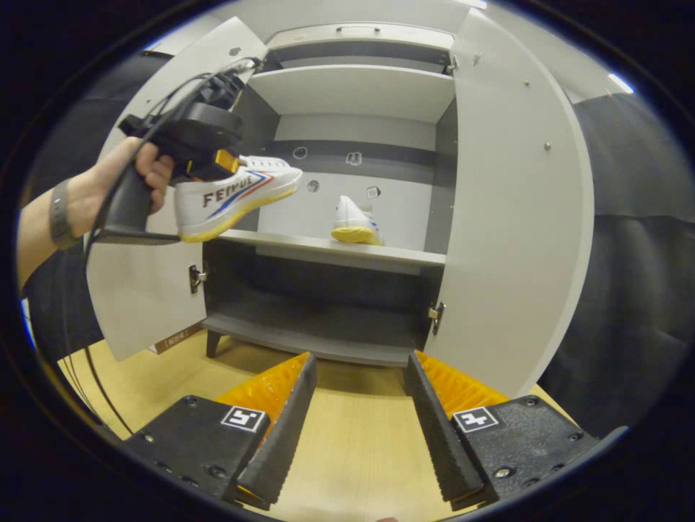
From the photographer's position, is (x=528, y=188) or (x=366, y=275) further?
(x=366, y=275)

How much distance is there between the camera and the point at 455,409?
0.236 feet

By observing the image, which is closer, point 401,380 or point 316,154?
point 401,380

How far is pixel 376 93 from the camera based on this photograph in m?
0.436

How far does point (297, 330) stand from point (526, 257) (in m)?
0.405

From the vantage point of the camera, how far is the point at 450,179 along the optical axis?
16.14 inches

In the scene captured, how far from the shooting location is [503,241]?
19.0cm

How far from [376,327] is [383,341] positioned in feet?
0.214

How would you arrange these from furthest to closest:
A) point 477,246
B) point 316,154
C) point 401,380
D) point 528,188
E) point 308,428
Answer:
point 316,154, point 401,380, point 308,428, point 477,246, point 528,188

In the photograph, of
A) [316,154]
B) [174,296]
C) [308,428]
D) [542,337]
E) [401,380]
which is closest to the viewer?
[542,337]

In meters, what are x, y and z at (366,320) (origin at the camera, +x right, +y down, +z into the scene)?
(0.044, 0.154, 0.516)

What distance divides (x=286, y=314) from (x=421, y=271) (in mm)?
357

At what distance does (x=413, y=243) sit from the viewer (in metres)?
0.615

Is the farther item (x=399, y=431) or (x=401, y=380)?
(x=401, y=380)

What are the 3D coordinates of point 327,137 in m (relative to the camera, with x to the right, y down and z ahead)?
(-0.064, -0.419, 0.599)

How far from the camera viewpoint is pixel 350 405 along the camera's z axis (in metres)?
0.357

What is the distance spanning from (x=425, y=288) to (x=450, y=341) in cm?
23.7

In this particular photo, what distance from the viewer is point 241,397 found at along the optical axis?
85mm

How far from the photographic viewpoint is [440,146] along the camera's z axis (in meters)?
0.497

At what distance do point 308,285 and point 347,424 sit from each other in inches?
16.82

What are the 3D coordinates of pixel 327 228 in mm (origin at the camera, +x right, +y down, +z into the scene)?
(-56, -105, 642)

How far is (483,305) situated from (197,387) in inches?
20.26

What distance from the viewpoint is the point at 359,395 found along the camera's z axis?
1.283 ft
